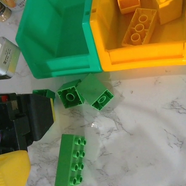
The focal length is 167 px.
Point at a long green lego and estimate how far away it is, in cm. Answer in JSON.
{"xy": [70, 161], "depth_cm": 20.7}
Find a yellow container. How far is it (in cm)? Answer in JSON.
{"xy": [145, 55], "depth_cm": 20.5}
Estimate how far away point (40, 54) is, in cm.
27.2
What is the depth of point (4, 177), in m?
0.073
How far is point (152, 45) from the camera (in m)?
0.197
